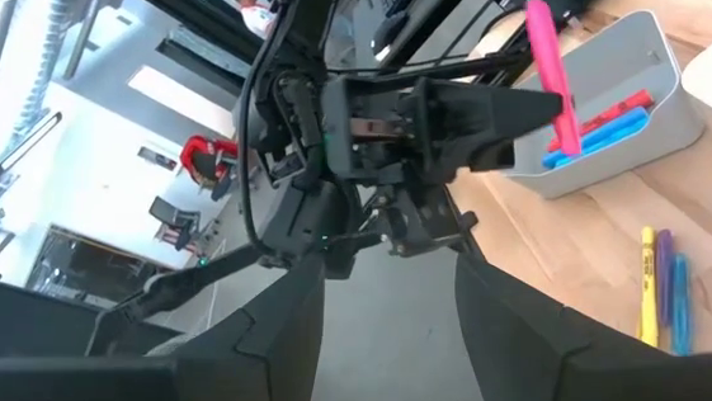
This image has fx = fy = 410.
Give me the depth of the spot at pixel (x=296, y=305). About 7.3 centimetres.
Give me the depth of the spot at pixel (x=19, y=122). About 444.4 centimetres.
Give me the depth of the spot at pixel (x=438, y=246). About 28.3 centimetres.
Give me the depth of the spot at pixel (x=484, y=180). About 63.4 centimetres.
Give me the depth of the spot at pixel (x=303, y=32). About 32.5 centimetres.
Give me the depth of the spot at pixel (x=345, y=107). About 22.4 centimetres.
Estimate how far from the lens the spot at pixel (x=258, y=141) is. About 33.3 centimetres.
